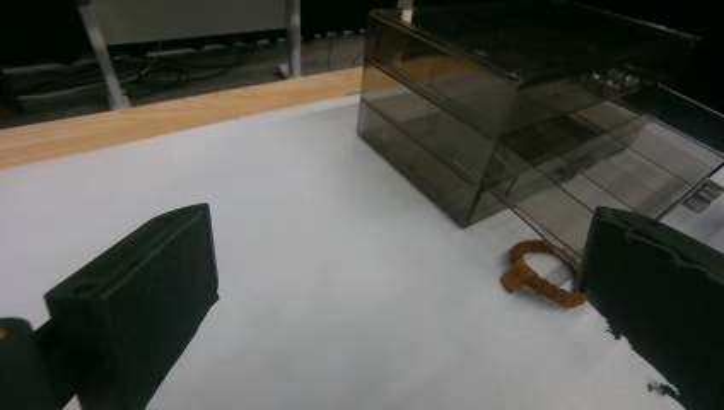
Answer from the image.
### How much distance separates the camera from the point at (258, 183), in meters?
approx. 0.265 m

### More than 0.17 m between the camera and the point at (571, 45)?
yep

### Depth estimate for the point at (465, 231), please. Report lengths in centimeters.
approx. 25.1 cm

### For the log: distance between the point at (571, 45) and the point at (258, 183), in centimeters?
approx. 23.0 cm

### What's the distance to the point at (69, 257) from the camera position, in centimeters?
approx. 20.4 cm

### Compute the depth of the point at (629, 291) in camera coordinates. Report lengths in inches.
approx. 3.0 in

